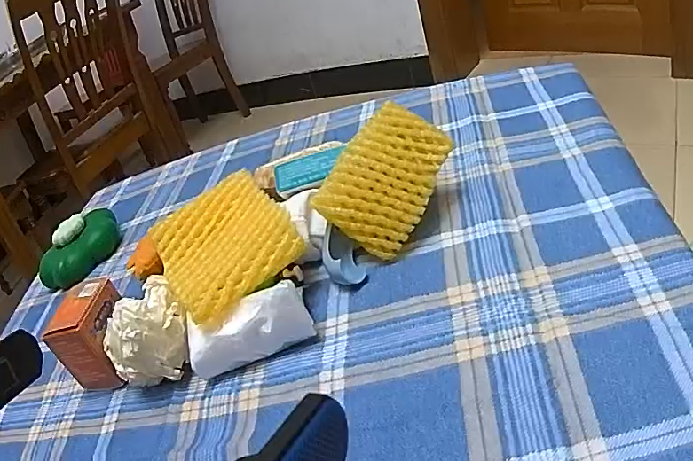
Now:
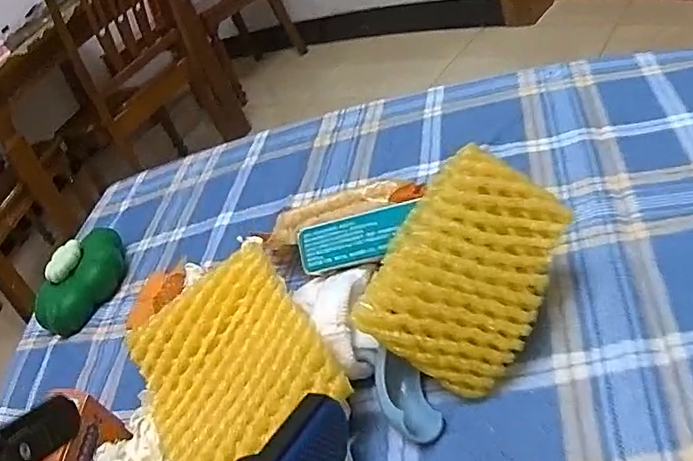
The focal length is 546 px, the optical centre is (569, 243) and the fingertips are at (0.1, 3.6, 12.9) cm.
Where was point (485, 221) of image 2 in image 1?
[397, 142]
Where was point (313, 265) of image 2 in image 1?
[283, 187]
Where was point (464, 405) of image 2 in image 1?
[381, 266]
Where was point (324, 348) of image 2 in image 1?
[290, 221]
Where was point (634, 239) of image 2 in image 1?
[502, 171]
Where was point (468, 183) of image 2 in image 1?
[386, 121]
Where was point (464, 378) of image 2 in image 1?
[381, 242]
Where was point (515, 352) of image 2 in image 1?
[414, 225]
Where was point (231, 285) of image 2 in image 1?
[227, 193]
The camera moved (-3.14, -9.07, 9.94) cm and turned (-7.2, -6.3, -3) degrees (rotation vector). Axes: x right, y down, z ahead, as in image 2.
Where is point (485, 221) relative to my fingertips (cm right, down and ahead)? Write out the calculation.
Match in image 1: (397, 142)
Lens distortion: small
Corrected for the turn = (397, 142) rotated by (7.2, 6.3, 3) degrees = (464, 65)
Shift in y = 65 - 221 = -156 px
Pixels from centre = 65 - 243 = -178 px
Depth = (focal length · move down - pixels from centre · move ahead) / shift = (546 · (-9.07) - (-178) · 9.94) / (-156) = (-4952.22 - (-1769.32)) / (-156) = -3182.9 / (-156) = 20.4 cm
Right of the camera = (x - centre x) · depth / focal length = (485 - 569) · 20.4 / 546 = -3.1 cm
Down from the camera = (y - centre y) · depth / focal length = (221 - 243) · 20.4 / 546 = -0.8 cm
From the fingertips = (right, down, depth) - fingertips = (-3.1, -0.8, 20.4) - (0.1, 3.6, 12.9) = (-3.2, -4.4, 7.5) cm
Between the fingers? no
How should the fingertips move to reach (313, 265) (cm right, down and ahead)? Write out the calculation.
Match in image 1: (283, 187)
Lens distortion: too large to triangulate
Depth by eye ≈ 21.3 cm
Right of the camera ≈ -10.8 cm
Down from the camera ≈ 0.9 cm
From the fingertips = (right, down, depth) - fingertips = (-10.8, 0.9, 21.3) - (0.1, 3.6, 12.9) = (-10.9, -2.7, 8.4) cm
Between the fingers? no
